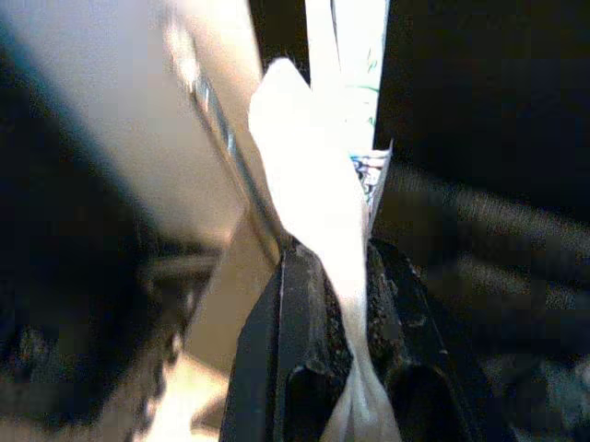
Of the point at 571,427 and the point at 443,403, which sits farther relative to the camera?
the point at 571,427

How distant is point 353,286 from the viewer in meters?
0.070

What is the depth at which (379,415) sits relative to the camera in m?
0.064

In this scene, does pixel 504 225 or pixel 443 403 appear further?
pixel 504 225

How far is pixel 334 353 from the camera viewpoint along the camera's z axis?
2.58 inches

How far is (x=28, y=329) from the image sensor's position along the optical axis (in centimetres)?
52.4

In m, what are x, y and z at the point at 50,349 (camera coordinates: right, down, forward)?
(-0.376, 0.202, 0.565)

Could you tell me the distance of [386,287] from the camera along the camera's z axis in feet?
0.235

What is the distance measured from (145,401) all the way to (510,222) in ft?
2.373

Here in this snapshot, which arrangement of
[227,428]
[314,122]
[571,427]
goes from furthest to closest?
[571,427], [314,122], [227,428]

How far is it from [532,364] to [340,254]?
13.10 inches

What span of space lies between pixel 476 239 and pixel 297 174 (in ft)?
0.958

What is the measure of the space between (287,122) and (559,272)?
32.8 centimetres

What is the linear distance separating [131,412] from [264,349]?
797 mm

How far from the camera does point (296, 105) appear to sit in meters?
0.079

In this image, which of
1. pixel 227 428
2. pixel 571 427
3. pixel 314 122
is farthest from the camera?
pixel 571 427

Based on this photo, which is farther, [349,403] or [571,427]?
[571,427]

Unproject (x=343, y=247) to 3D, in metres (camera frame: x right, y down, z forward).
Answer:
(0.009, 0.006, 0.073)

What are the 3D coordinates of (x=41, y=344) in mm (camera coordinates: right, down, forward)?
(-378, 189, 549)

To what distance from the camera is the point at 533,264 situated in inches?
12.44

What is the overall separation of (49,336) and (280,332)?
638mm

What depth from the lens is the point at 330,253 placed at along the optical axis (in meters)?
0.074

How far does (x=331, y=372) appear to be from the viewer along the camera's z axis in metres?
0.062
